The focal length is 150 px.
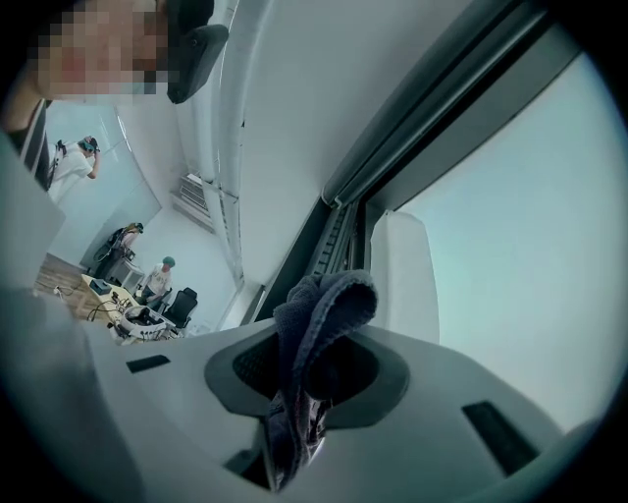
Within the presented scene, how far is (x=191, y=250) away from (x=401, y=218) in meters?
4.10

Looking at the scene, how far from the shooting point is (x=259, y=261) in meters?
1.07

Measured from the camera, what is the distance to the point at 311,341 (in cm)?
7.2

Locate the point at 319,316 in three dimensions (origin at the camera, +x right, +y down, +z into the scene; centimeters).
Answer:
(0.3, 3.6, 7.5)

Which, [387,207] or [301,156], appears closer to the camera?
[387,207]

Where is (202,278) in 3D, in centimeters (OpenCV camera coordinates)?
(-249.4, 67.8, 285.1)

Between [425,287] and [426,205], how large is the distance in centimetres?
11.6

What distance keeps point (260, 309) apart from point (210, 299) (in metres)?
3.55

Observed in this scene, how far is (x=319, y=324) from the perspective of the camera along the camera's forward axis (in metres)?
0.07

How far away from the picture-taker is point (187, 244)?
296.4 centimetres

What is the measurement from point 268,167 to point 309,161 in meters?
0.13

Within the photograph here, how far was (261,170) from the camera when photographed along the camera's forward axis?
38.5 cm

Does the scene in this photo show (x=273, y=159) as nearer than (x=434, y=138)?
No

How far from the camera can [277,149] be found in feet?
1.04

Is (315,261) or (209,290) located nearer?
(315,261)

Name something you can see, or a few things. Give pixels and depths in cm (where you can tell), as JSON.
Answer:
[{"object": "cloth", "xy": [320, 339], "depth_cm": 7.3}, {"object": "track", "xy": [343, 236], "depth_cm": 20.6}, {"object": "table", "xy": [118, 315]}]

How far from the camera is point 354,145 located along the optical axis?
0.604 feet

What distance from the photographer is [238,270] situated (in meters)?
2.90
